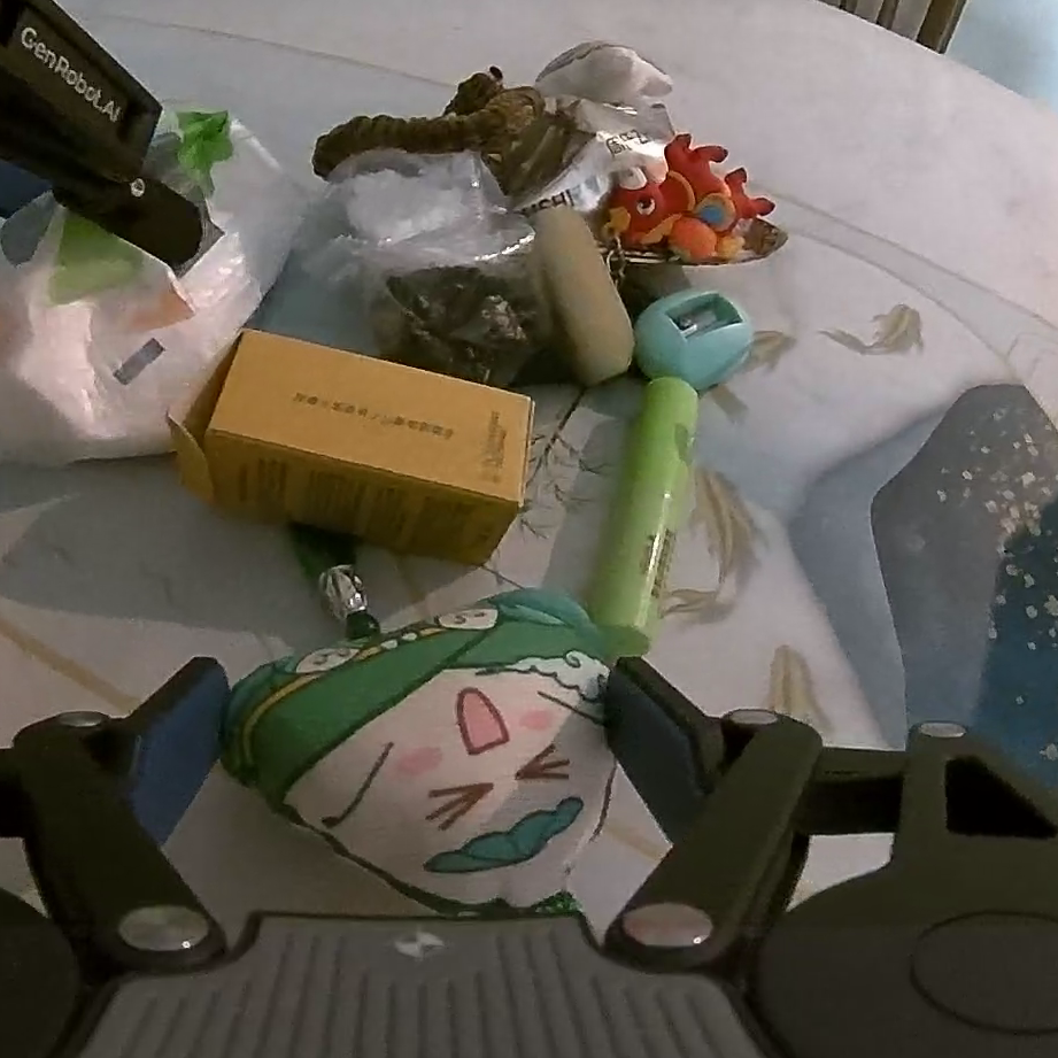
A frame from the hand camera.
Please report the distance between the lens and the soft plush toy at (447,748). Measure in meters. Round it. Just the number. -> 0.12
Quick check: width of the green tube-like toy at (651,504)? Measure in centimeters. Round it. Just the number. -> 2
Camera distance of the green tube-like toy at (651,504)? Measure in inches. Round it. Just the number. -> 8
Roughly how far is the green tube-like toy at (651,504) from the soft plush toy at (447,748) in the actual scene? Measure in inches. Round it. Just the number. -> 4
